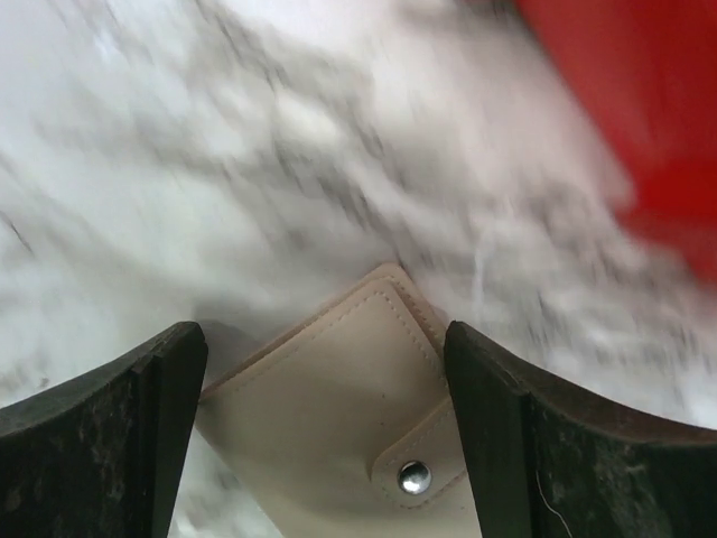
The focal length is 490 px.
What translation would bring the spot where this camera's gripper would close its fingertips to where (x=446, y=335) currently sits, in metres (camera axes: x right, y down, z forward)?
(0.037, 0.001, 0.000)

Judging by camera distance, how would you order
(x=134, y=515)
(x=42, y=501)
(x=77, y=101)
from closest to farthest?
(x=42, y=501) < (x=134, y=515) < (x=77, y=101)

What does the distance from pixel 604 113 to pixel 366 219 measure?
0.069 meters

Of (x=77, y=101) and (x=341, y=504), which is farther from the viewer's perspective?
(x=341, y=504)

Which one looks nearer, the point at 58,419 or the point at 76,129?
the point at 58,419

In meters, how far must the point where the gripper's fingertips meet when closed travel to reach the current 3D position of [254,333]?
0.021

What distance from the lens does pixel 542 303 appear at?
150mm

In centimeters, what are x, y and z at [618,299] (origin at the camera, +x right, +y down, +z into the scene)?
(7.9, 0.9, 15.0)

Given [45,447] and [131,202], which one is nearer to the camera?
[45,447]

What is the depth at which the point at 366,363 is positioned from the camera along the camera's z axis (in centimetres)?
14.8

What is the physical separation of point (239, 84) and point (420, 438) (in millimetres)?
118

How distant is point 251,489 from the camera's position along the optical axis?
15.5cm

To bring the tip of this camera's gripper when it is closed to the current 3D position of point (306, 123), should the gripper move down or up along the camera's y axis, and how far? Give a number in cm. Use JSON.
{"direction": "up", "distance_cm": 6.1}

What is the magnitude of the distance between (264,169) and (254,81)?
24mm

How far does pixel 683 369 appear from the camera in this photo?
155mm

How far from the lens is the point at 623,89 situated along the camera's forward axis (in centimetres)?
11.7

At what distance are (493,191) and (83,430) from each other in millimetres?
117

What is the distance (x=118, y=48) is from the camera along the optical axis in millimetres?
132

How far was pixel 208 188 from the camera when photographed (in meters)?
0.141

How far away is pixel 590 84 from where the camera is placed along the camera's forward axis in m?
0.126

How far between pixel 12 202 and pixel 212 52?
2.95 inches

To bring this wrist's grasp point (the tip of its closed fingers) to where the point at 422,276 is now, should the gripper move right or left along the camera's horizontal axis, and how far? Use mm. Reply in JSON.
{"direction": "right", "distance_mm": 30}

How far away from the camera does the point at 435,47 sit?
0.440 ft

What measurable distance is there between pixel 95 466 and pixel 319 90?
0.348ft

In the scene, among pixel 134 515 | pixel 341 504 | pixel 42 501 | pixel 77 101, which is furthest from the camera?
pixel 341 504

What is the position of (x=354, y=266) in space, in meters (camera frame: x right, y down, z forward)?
(-0.001, -0.001, 0.146)

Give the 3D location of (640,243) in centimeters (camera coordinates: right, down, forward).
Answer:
(8.4, -0.7, 14.7)
